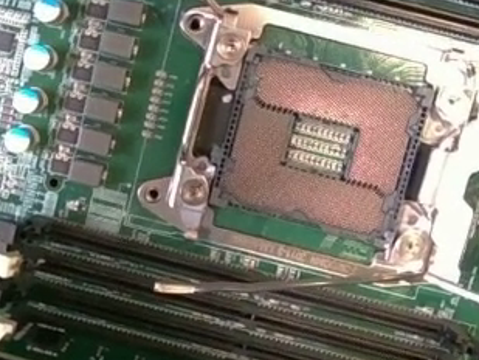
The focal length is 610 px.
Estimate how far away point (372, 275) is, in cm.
19.5
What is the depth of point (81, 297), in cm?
19.7
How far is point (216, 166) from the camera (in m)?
0.195
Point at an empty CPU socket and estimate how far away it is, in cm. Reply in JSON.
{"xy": [320, 143], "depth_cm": 19.4}
